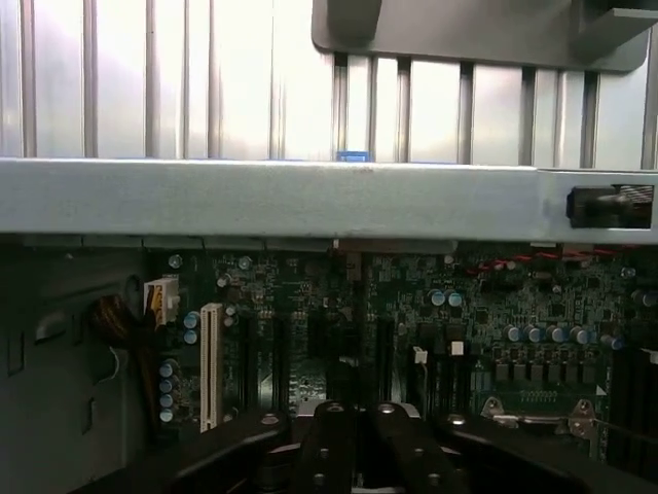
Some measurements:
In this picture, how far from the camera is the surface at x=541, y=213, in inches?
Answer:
3.5in
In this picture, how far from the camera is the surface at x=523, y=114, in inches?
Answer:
10.0in
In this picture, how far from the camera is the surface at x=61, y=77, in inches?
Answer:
9.9in
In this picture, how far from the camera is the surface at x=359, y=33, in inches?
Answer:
9.5in
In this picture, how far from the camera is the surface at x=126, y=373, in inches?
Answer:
8.6in
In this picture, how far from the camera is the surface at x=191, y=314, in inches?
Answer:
9.3in
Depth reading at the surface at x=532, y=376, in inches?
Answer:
9.3in
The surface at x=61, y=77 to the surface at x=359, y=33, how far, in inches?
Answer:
7.4in
